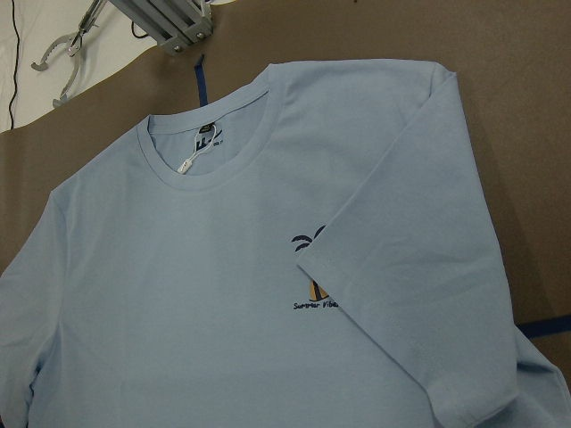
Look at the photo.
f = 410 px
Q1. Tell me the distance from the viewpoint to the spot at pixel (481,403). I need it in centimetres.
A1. 26.4

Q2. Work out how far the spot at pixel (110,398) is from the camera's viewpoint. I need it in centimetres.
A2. 41.4

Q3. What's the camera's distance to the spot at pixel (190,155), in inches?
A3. 17.6

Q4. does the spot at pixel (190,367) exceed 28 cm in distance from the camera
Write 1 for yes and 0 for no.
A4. 1

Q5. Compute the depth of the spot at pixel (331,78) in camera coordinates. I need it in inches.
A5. 15.4

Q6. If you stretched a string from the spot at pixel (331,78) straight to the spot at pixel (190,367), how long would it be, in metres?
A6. 0.301

